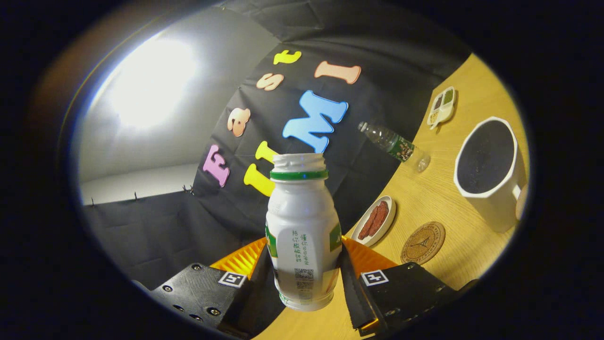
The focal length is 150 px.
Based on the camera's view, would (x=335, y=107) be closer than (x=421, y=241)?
No

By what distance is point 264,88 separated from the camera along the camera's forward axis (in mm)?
855

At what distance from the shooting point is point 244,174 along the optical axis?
2.957ft

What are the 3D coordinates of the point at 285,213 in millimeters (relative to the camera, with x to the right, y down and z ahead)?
(-13, 26, 92)

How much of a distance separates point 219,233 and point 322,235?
1.07m

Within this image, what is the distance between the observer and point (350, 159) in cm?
69.3

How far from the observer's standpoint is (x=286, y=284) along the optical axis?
95 millimetres

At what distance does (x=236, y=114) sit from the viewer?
0.93 meters

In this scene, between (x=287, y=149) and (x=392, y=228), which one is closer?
(x=392, y=228)

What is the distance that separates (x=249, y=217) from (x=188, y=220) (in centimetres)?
48.6

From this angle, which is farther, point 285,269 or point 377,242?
point 377,242

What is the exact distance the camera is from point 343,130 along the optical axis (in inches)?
27.54

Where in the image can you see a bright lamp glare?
[146, 85]

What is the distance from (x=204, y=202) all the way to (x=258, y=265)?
1.27 metres

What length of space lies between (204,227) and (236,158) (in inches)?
23.63

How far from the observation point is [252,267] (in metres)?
0.08

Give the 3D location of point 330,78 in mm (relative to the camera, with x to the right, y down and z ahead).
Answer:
(134, -640, 708)

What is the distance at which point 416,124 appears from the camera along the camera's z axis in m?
0.58
